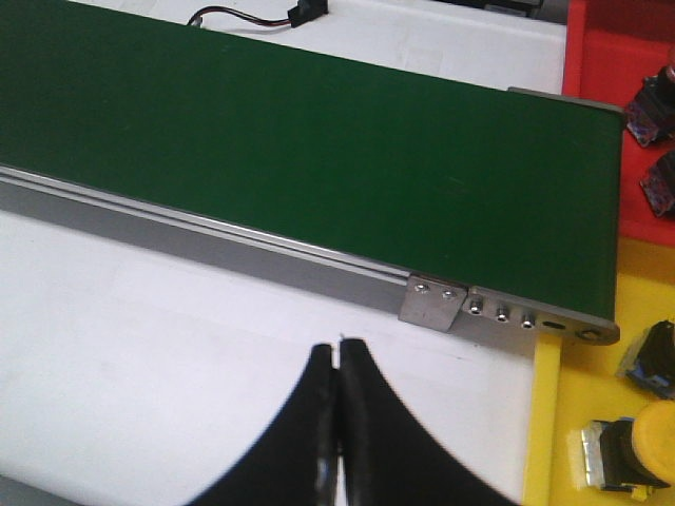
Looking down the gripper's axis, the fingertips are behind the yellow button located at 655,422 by 10.2 cm.
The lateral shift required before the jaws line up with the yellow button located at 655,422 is 14.6 cm right.
